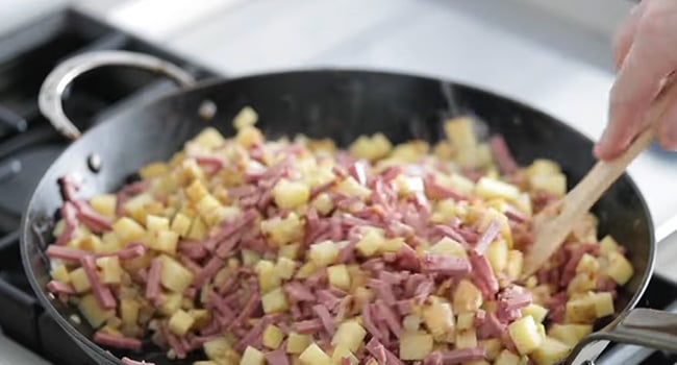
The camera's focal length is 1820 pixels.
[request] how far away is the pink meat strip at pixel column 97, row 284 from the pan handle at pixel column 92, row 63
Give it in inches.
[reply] 6.2 inches
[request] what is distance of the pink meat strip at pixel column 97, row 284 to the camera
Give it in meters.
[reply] Its depth is about 0.914 meters.
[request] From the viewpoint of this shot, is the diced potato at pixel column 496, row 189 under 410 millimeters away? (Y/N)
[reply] N
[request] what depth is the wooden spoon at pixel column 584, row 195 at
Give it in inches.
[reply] It's about 35.2 inches away.
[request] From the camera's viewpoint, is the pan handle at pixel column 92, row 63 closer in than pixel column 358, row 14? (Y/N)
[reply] Y
